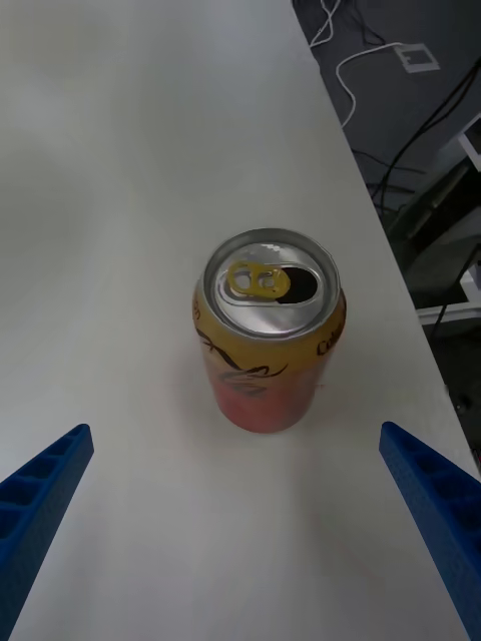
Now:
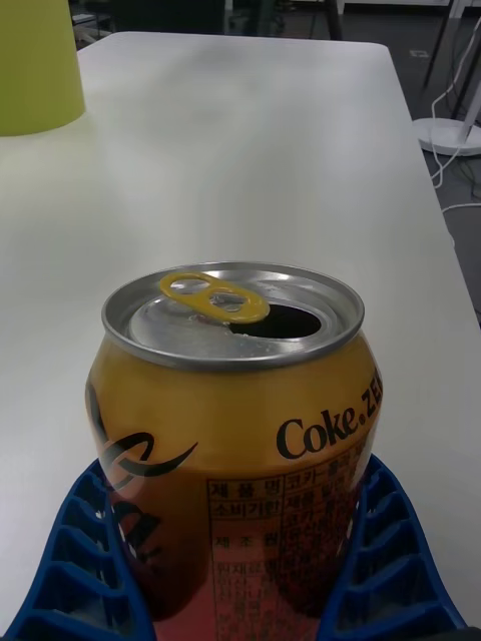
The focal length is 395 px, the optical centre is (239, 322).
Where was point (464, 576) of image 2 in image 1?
[372, 348]
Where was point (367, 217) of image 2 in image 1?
[268, 114]
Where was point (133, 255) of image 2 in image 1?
[83, 198]
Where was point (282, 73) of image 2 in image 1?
out of view
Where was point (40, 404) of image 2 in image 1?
[68, 333]
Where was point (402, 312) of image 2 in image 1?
[311, 193]
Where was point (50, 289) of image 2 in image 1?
[27, 247]
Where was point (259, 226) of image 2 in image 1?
[180, 144]
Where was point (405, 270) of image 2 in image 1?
[307, 156]
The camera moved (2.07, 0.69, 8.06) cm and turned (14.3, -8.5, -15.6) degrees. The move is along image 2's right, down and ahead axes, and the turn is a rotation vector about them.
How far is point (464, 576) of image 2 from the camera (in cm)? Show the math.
In image 1: (372, 348)
Lens distortion: small
Without the rotation = (372, 348) rotated by (-14.3, 8.5, 15.6) degrees = (424, 504)
Disparity in y = 504 - 576 = -72 px
Pixels from centre = 504 - 322 = 182 px
Depth = (focal length * move down - pixels from centre * move ahead) / disparity = (395 * 0.69 - 182 * 8.06) / (-72) = (272.55 - 1466.92) / (-72) = -1194.37 / (-72) = 16.6 cm
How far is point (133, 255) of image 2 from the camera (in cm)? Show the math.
In image 1: (83, 198)
Lens distortion: small
Without the rotation = (83, 198) rotated by (-14.3, 8.5, 15.6) degrees = (176, 276)
Disparity in x = 176 - 133 = 43 px
Pixels from centre = 176 - 239 = -63 px
Depth = (focal length * move right - pixels from centre * move ahead) / disparity = (395 * 2.07 - (-63) * 8.06) / 43 = (817.65 - (-507.78)) / 43 = 1325.43 / 43 = 30.8 cm
